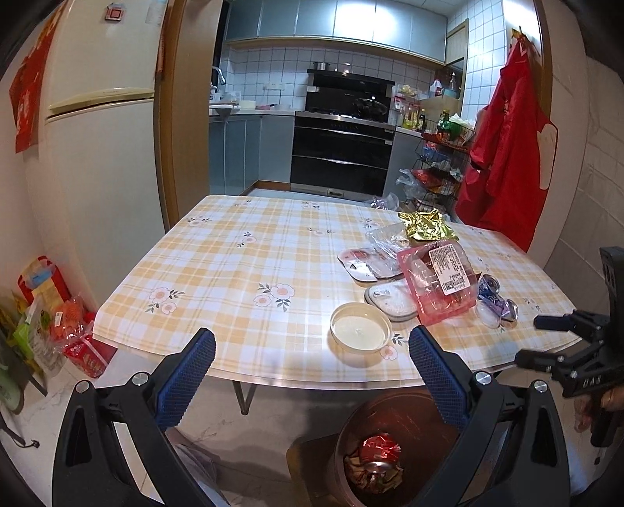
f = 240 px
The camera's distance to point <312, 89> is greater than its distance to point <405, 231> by 155 centimeters.
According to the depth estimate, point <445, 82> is 152 centimeters from the camera.
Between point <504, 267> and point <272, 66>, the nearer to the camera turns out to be point <504, 267>.
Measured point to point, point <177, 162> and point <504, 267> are 126 centimeters apart.
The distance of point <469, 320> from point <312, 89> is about 255 centimeters.
